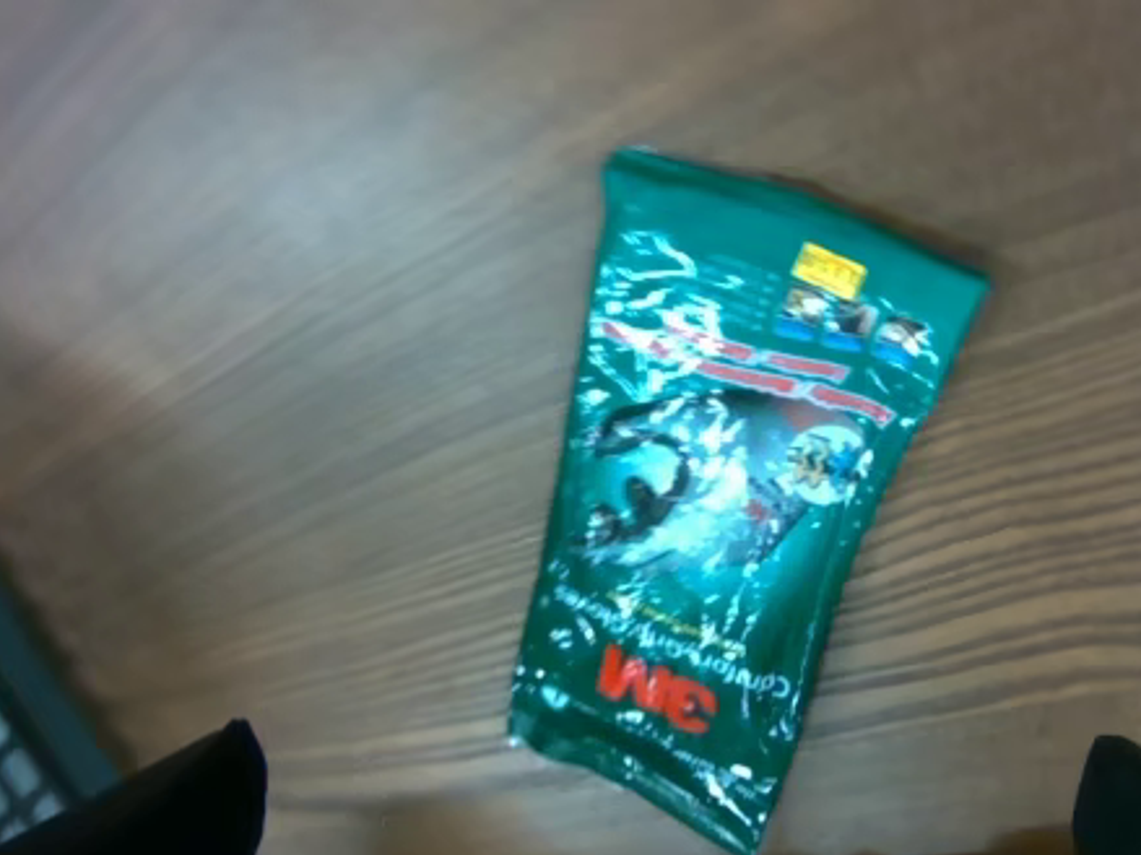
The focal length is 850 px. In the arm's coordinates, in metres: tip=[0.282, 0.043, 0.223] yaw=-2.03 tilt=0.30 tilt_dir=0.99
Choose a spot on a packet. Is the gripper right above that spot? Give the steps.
Packet: at (778, 320)
Where the gripper would land: (864, 333)
Offset right in the picture ≈ -0.030 m
Offset up in the picture ≈ 0.003 m
Picture right, in the arm's axes = (cos(yaw), sin(yaw)) = (cos(-2.03), sin(-2.03)) = (-0.443, -0.896)
Picture up, in the arm's axes = (-sin(yaw), cos(yaw)) = (0.896, -0.443)
Move = offset right × picture right + offset up × picture up = -0.030 × (-0.443, -0.896) + 0.003 × (0.896, -0.443) = (0.016, 0.026) m
New position = tip + move = (0.282, 0.043) + (0.016, 0.026) = (0.298, 0.069) m
Distance to move = √(0.016² + 0.026²) = 0.031 m
Lined up (within 0.02 m)? 0.031 ≥ 0.02, so no
